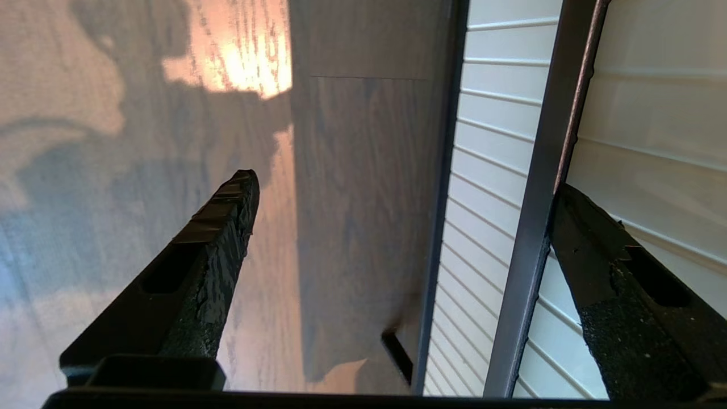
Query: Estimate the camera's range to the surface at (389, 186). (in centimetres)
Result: 41.3 cm
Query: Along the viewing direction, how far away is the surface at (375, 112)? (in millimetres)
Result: 374 mm
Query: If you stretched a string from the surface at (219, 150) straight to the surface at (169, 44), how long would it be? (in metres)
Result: 0.095 m
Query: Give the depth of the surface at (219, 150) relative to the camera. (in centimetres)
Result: 34.0 cm
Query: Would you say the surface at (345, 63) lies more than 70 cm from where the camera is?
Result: no
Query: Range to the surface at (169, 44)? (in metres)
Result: 0.296 m
